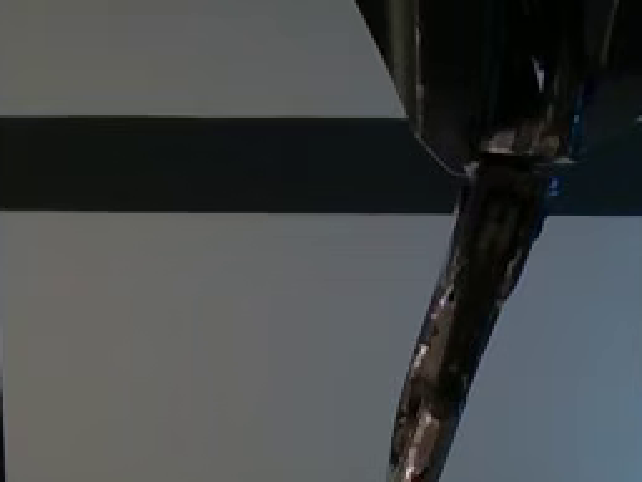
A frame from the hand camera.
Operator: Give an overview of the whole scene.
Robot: A dark, glossy object enters from the upper right, with a long, narrow part slanting down toward the bottom edge. Behind it is a plain grey background crossed by a wide, dark horizontal band. The lighting is dim, with a bluish tint toward the right.
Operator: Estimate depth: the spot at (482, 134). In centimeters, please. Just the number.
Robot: 9.0
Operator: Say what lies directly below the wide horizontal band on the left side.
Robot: a plain grey surface
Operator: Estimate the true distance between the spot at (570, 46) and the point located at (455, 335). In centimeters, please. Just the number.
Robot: 2.9
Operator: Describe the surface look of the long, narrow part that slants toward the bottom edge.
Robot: dark with uneven, shiny brownish patches
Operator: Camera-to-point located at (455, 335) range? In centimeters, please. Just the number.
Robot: 9.5
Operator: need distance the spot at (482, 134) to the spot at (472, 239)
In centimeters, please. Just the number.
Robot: 1.0
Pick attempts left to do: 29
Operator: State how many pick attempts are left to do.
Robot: 29 pick attempts
